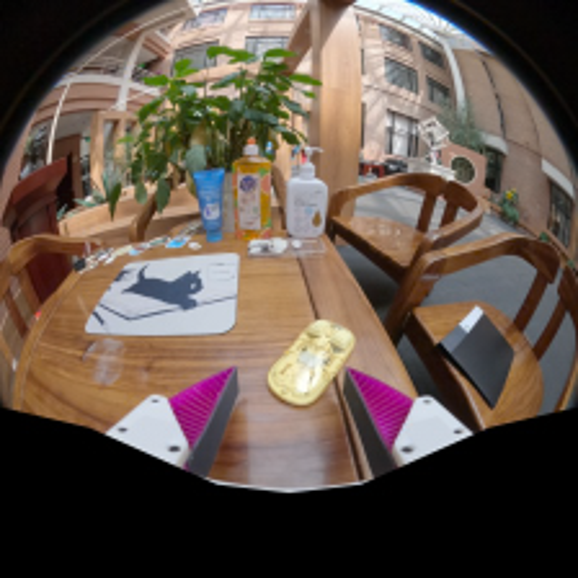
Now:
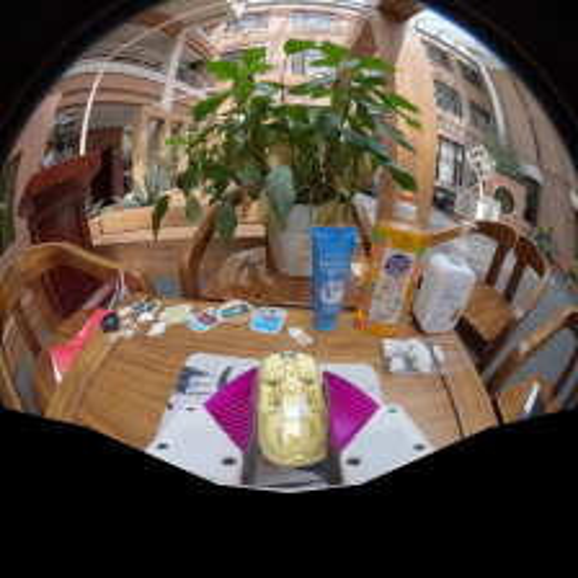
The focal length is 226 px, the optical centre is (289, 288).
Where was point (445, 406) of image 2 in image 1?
[294, 274]
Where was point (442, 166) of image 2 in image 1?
[396, 140]
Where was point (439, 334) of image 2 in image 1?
[308, 238]
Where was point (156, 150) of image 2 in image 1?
[111, 151]
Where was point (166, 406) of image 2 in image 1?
[107, 289]
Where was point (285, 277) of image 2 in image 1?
hidden
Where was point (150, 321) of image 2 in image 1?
[106, 258]
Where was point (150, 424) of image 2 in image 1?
[96, 300]
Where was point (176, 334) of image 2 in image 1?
[120, 259]
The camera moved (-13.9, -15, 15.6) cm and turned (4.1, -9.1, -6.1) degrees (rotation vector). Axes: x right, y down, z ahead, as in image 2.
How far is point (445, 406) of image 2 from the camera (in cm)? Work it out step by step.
Same point in image 1: (294, 274)
Lens distortion: too large to triangulate
Depth by eye: about 21.3 cm
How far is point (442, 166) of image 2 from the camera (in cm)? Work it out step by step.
Same point in image 1: (396, 140)
Lens distortion: too large to triangulate
Depth by eye: about 481.0 cm
